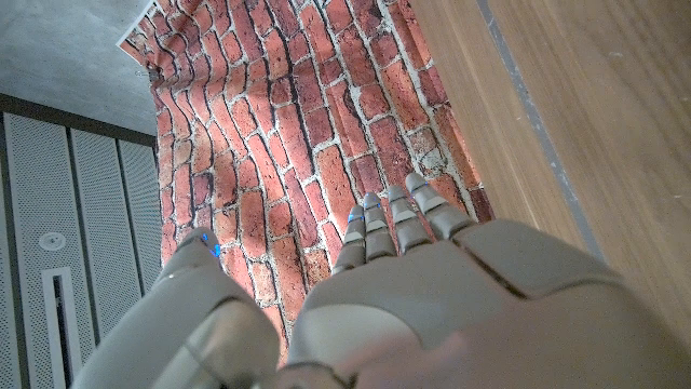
Query: What's the camera depth reading for the brick wall at pixel (303,141)?
Result: 57.7 centimeters.
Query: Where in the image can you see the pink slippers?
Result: Pink slippers not found.
